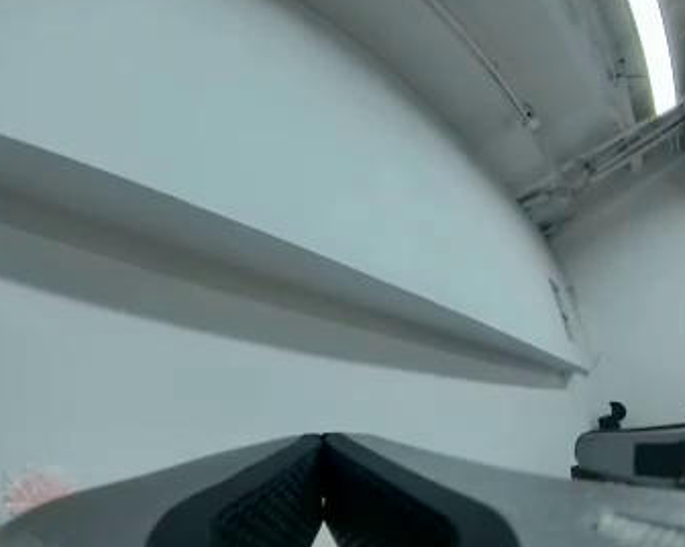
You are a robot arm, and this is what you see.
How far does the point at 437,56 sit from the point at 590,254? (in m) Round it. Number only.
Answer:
2.49
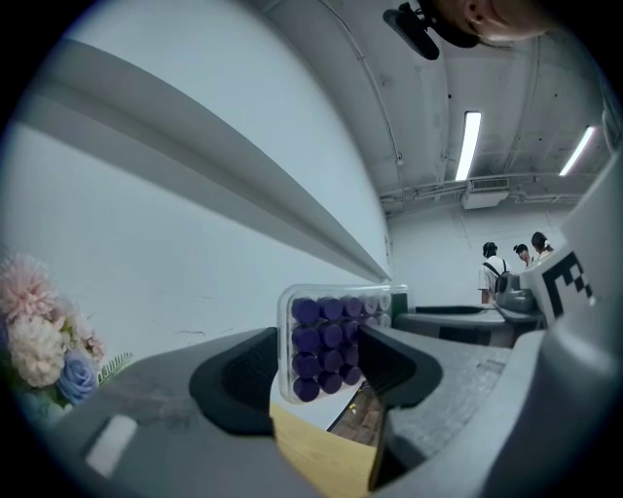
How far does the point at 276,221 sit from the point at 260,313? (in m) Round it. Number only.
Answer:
0.36
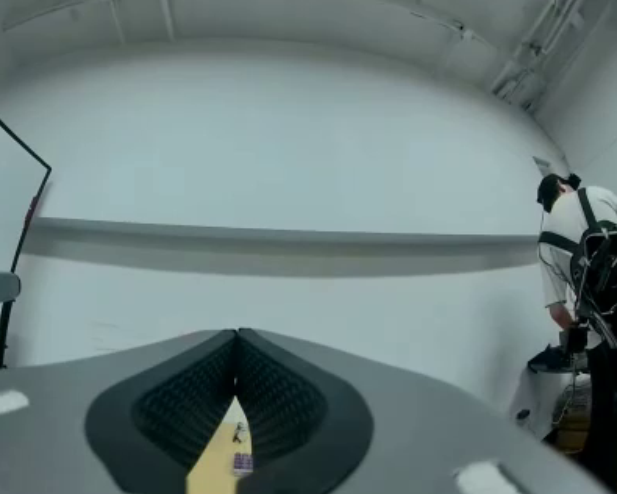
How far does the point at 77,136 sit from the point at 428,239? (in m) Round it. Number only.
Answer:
1.84
